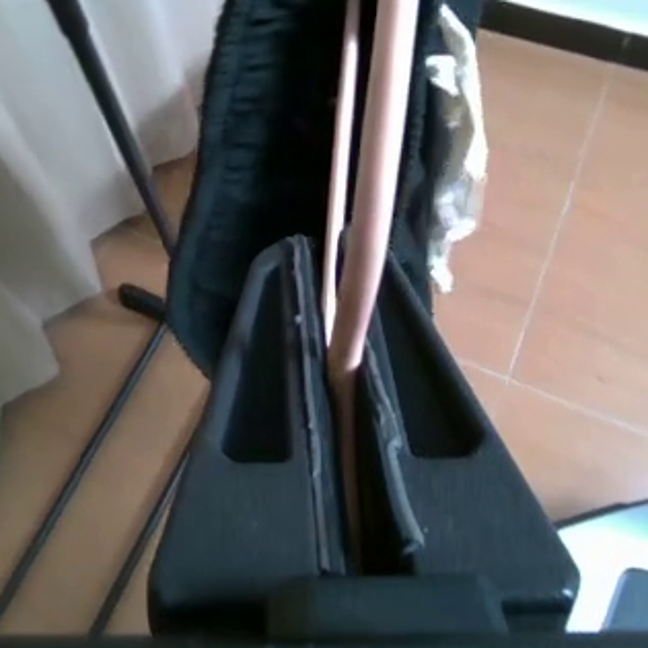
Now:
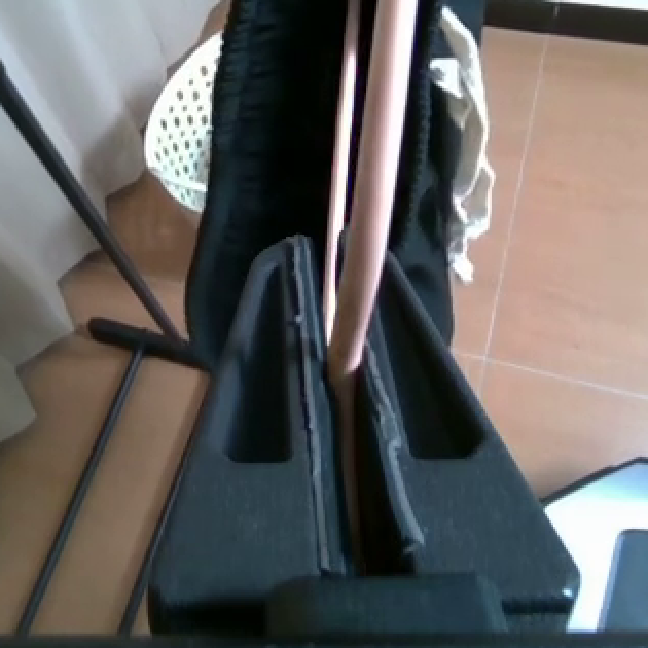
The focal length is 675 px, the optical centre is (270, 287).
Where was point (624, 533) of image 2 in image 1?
[628, 572]
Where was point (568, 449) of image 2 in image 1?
[581, 480]
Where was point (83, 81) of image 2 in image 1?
[148, 49]
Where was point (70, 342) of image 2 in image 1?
[98, 304]
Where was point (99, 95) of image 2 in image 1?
[165, 66]
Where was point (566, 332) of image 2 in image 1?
[593, 364]
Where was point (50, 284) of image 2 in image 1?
[83, 244]
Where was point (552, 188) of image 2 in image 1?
[598, 218]
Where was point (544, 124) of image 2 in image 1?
[599, 153]
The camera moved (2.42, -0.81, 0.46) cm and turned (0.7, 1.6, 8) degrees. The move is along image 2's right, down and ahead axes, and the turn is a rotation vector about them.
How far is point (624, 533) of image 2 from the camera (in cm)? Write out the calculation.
Match in image 1: (628, 572)
Lens distortion: small
Corrected for the turn = (628, 572) rotated by (-0.7, -1.6, -8) degrees = (642, 526)
Shift in x = 642 − 624 = 18 px
Pixels from centre = 642 − 270 = 372 px
Depth = (focal length × move right − pixels from centre × move ahead) ÷ shift = (675 × 2.42 − 372 × 0.46) ÷ 18 = (1633.5 − 171.12) ÷ 18 = 1462.38 ÷ 18 = 81.2 cm
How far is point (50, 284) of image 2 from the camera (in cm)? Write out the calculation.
Match in image 1: (83, 244)
Lens distortion: small
Corrected for the turn = (83, 244) rotated by (-0.7, -1.6, -8) degrees = (59, 280)
Shift in x = 59 − 50 = 9 px, too small to triangulate
Estimated depth ≈ 129.8 cm
